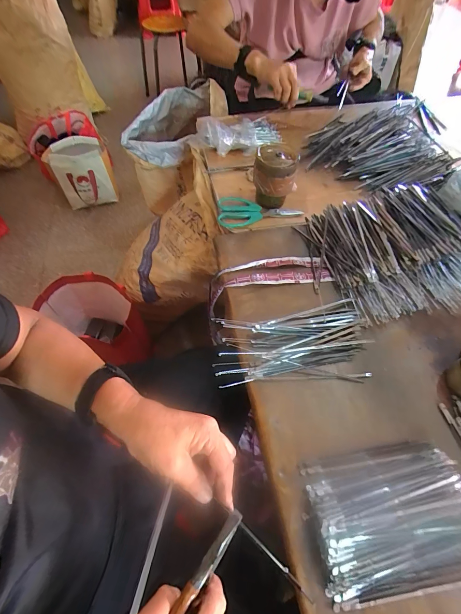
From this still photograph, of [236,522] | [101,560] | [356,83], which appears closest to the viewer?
[236,522]

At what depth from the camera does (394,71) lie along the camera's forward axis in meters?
2.012

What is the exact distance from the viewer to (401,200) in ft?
1.937

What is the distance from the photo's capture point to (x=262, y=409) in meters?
0.431

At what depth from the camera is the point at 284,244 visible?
0.597 m

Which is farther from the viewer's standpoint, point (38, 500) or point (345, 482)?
point (345, 482)

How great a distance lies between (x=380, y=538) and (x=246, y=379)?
0.235 m

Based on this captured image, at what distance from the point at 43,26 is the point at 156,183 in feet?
3.210

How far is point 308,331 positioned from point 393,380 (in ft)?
0.484

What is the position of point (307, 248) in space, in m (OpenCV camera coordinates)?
(0.157, -0.119, 0.605)

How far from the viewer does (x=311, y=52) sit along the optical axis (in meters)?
0.904

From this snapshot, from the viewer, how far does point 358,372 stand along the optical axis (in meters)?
0.463

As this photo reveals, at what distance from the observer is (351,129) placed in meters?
0.776

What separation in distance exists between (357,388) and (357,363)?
4.1cm

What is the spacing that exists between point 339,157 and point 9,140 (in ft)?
5.629

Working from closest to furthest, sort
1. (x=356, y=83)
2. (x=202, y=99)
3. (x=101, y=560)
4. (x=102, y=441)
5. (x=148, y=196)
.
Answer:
(x=101, y=560) → (x=102, y=441) → (x=356, y=83) → (x=202, y=99) → (x=148, y=196)

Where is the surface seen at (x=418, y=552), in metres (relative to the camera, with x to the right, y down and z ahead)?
(0.206, 0.269, 0.328)

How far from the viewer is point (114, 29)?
2.115 meters

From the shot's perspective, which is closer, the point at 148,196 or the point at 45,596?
the point at 45,596

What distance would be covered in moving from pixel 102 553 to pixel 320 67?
1.309 metres

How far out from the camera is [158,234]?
0.957 meters

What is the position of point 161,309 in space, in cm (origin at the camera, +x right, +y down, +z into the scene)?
(-23.3, 0.8, 100.7)
